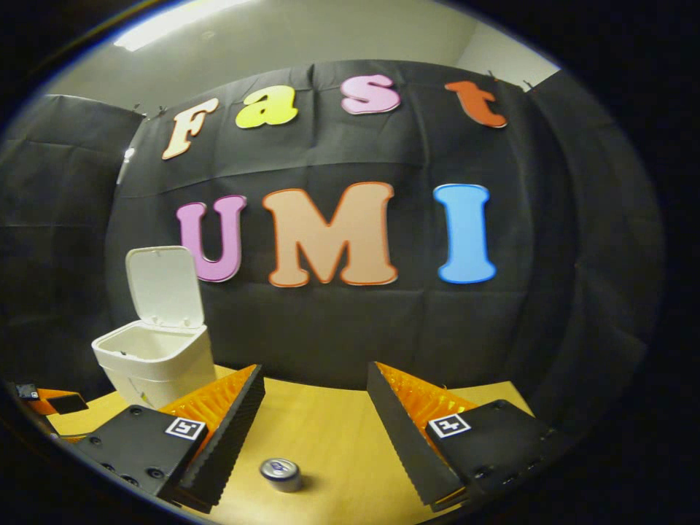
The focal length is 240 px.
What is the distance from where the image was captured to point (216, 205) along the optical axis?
0.694 meters

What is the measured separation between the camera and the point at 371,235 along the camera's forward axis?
25.79 inches

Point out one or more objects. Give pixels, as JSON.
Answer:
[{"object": "can", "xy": [280, 475]}]

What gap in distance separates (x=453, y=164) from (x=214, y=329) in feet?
3.260

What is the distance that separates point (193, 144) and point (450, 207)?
0.963m

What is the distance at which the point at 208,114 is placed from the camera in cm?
69.3

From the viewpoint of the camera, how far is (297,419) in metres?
0.458

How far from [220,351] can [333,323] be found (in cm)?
43.3

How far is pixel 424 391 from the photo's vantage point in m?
0.106

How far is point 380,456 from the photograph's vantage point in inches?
12.98

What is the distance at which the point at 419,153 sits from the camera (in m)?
0.653

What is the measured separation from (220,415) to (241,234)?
2.304 feet

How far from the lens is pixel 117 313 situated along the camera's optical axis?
647 millimetres

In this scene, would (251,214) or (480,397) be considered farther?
(251,214)

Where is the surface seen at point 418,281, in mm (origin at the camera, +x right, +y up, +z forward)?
(190, -55, 637)

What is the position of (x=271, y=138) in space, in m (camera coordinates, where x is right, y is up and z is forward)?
(-0.244, 0.493, 0.693)

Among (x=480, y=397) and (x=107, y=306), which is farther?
(x=107, y=306)
